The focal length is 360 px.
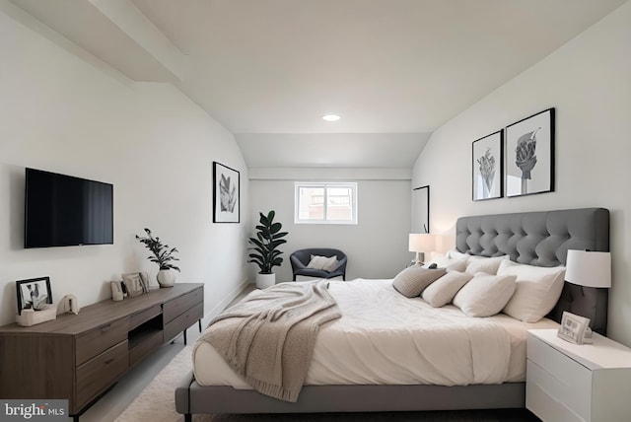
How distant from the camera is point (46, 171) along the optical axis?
2162mm

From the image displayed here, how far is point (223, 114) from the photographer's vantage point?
15.0ft

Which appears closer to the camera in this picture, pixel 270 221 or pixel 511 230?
pixel 511 230

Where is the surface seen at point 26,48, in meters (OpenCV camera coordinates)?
(-1.60, -0.90, 2.02)

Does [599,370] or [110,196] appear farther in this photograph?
[110,196]

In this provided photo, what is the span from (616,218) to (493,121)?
1.69m

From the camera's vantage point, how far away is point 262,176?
6.69 metres

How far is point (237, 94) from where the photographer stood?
3.77 metres

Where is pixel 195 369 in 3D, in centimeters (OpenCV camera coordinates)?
(-70, 92, 213)

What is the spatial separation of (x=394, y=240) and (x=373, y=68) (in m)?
4.11

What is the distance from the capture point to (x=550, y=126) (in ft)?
8.89

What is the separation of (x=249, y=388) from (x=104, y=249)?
152 centimetres

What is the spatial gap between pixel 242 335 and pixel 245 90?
245 cm

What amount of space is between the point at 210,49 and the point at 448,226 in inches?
137

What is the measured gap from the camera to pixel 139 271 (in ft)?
10.3

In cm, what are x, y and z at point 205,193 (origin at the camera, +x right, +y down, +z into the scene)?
(-138, -22, 457)

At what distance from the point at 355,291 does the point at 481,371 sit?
1.41 metres

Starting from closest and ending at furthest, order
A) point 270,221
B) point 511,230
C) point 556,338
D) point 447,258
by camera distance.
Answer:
point 556,338
point 511,230
point 447,258
point 270,221

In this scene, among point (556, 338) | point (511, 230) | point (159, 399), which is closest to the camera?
point (556, 338)

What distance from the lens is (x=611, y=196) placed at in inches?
87.3

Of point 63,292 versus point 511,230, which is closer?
point 63,292

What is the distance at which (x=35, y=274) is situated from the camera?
2.12 meters

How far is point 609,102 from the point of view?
7.31 feet
